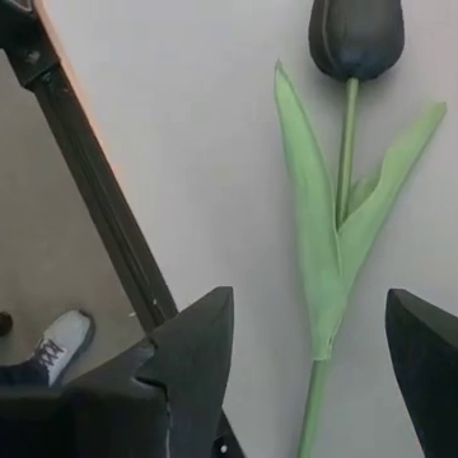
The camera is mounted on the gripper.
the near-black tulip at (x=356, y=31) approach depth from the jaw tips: 0.06 meters
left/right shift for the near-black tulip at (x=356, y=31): 0.02 meters right
